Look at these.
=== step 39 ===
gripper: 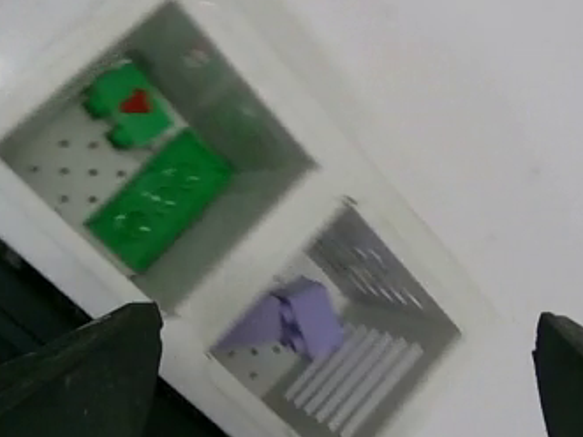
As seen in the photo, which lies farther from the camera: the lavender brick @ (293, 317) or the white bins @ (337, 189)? lavender brick
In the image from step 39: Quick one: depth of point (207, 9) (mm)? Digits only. 234
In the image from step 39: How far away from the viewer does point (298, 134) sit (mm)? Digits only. 246
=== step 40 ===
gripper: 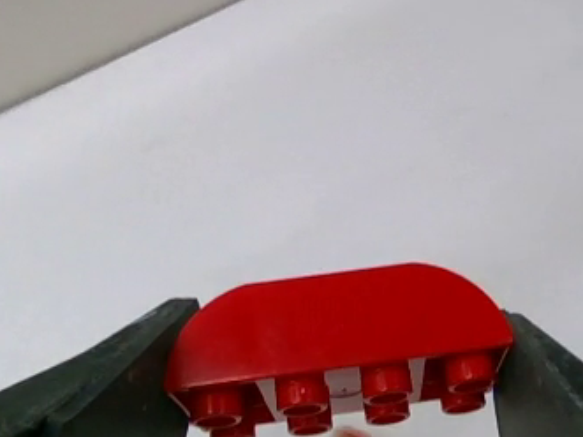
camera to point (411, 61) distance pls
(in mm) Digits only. 676
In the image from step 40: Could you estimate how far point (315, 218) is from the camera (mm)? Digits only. 562
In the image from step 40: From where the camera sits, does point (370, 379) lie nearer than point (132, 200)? Yes.
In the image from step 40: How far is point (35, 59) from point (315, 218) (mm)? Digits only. 338
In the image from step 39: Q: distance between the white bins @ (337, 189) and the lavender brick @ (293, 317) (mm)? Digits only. 98
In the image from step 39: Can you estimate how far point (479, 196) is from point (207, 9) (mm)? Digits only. 249
